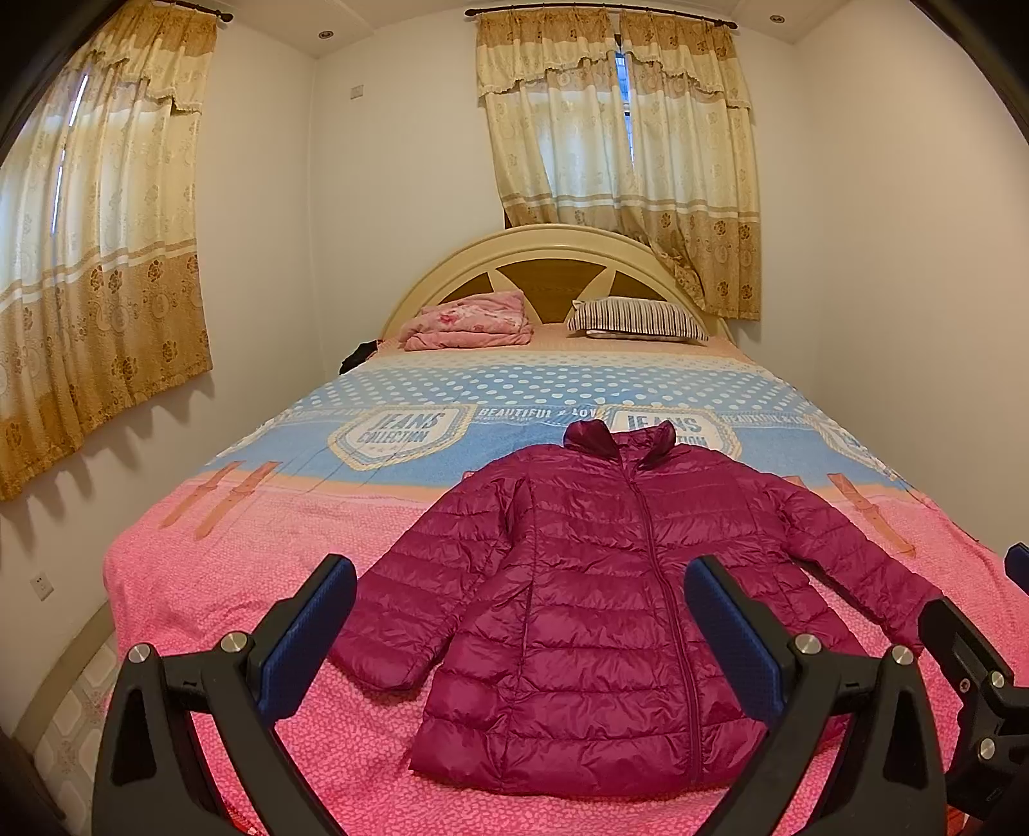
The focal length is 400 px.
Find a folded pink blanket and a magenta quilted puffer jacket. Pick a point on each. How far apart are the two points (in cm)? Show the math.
Folded pink blanket: at (470, 322), depth ~ 155.1 cm
Magenta quilted puffer jacket: at (579, 599), depth ~ 36.0 cm
Gap in the image plane ~ 68.5 cm
Depth gap = 155.1 - 36.0 = 119.1 cm
Distance = sqrt(gap in the image plane**2 + depth gap**2) = sqrt(68.5**2 + 119.1**2) = 137.4 cm
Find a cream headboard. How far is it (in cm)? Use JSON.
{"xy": [554, 242], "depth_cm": 173.5}
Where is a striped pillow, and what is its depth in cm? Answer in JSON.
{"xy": [644, 319], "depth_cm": 157.6}
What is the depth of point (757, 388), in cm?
102.9
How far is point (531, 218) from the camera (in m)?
1.727
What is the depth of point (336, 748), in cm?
22.9
